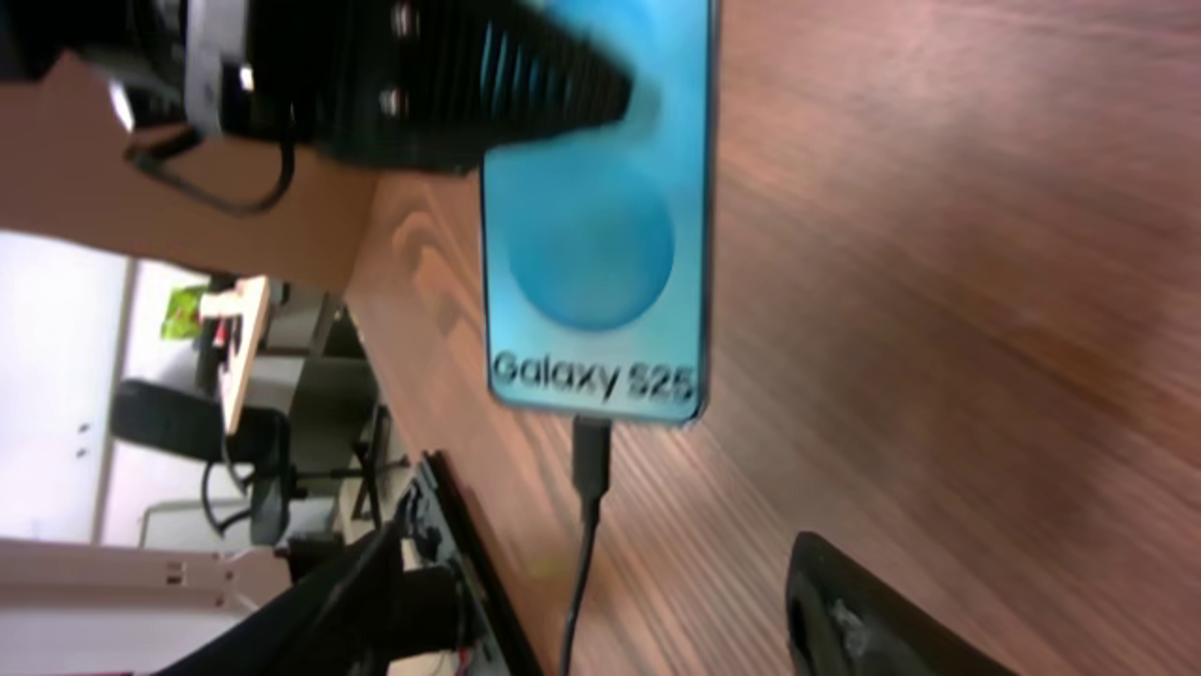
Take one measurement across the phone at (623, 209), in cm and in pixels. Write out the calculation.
Real size ≈ 6.6 cm
Edge pixels: (482, 206), (711, 212)
Size in the image = √((711 - 482)² + (212 - 206)²) = 229 px
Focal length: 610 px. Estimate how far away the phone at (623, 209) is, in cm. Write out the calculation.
Distance from the camera = focal length × real size / size in the image = 610 × 6.6 / 229 = 17.6 cm
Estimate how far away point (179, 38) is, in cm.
15.4
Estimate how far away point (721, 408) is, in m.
0.326
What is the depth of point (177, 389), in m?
2.222
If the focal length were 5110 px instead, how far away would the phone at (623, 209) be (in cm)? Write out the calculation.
Distance from the camera = focal length × real size / size in the image = 5110 × 6.6 / 229 = 147.3 cm
